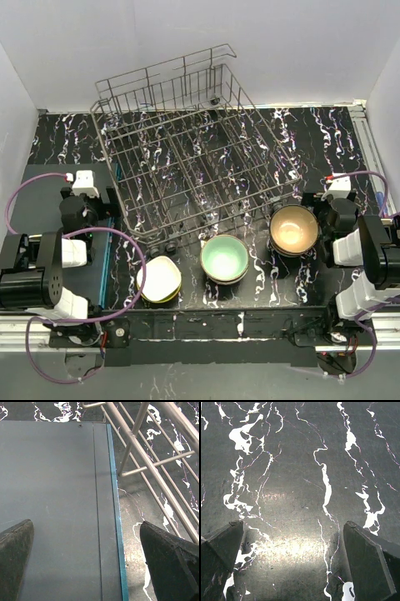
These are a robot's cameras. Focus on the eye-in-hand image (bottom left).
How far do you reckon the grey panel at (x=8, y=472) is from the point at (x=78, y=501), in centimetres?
7.5 centimetres.
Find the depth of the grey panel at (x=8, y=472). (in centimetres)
16.7 centimetres.
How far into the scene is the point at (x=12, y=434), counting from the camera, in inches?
7.3 inches.
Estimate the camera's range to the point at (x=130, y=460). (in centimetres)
24.3 centimetres.
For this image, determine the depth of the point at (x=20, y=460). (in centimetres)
17.4 centimetres.
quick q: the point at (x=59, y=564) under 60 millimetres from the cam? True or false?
False.
